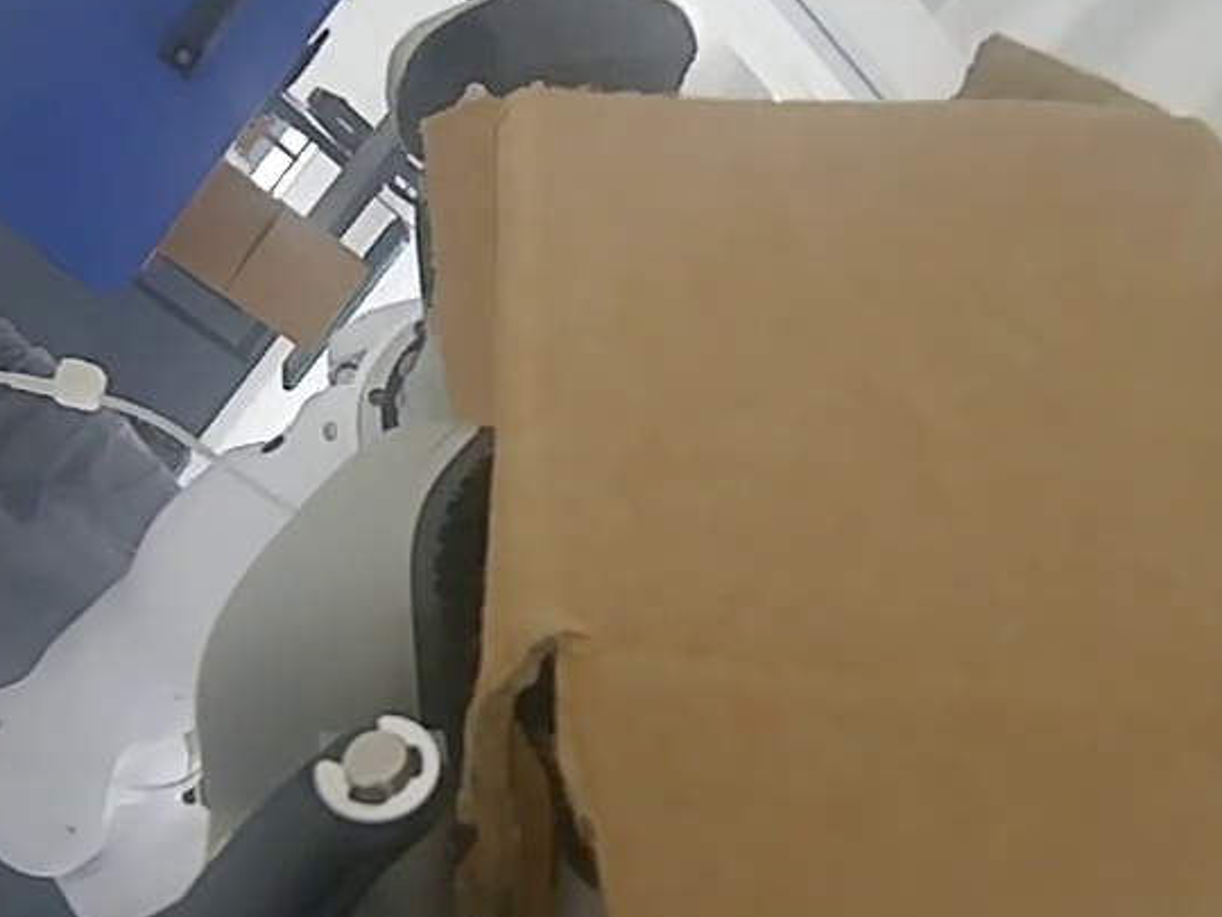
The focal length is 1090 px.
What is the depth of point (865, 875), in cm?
6.8
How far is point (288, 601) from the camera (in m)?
0.109
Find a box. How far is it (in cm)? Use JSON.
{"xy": [238, 238], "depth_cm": 81.2}
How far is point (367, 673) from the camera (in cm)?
10.3
